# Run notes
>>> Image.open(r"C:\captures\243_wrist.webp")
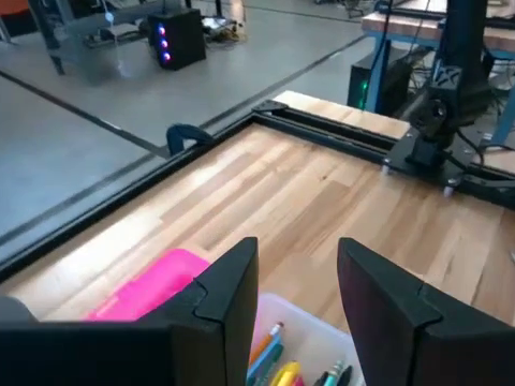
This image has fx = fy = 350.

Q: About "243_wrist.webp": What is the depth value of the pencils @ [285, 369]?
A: 34.9 centimetres
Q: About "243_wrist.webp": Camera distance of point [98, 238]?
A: 52.6 centimetres
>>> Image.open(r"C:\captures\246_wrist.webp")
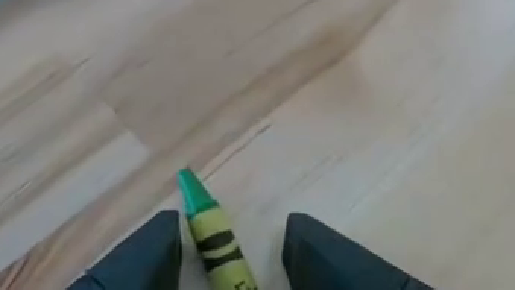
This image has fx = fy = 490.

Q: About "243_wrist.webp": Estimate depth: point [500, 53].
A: 113.3 centimetres
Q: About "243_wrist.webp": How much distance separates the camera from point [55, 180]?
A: 214.2 centimetres
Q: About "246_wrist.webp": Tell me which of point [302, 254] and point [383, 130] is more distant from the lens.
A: point [383, 130]
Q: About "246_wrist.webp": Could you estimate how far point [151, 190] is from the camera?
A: 10.1 centimetres
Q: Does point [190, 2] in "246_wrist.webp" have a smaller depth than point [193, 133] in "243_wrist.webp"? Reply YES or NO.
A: YES
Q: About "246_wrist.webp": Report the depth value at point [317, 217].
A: 10.4 centimetres
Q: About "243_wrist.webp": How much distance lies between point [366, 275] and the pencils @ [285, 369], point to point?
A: 31.2 centimetres
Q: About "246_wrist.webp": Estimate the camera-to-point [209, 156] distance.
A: 10.6 centimetres
